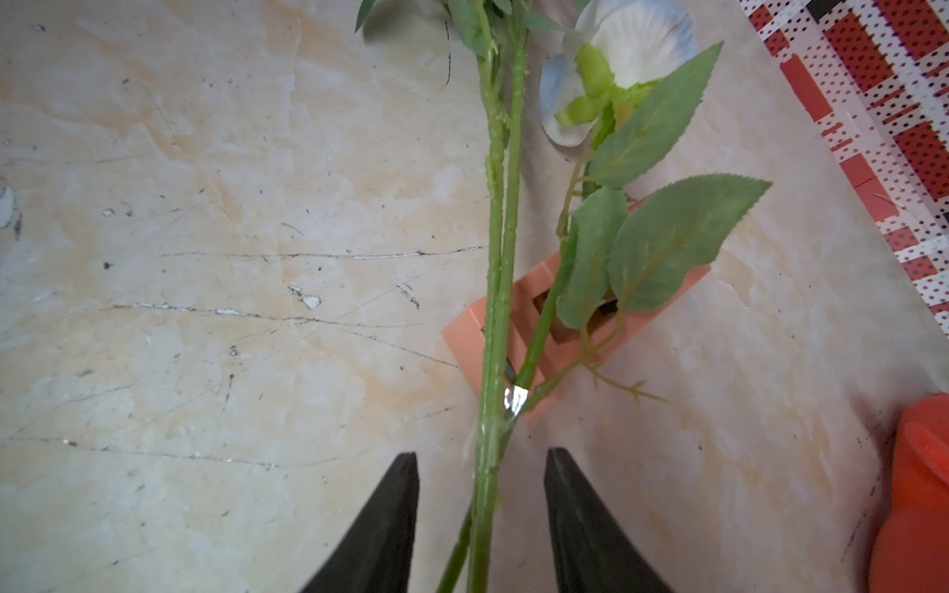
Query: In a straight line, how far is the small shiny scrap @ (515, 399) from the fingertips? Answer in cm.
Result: 3.2
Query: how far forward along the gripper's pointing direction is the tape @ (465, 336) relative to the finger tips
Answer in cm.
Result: 6.5
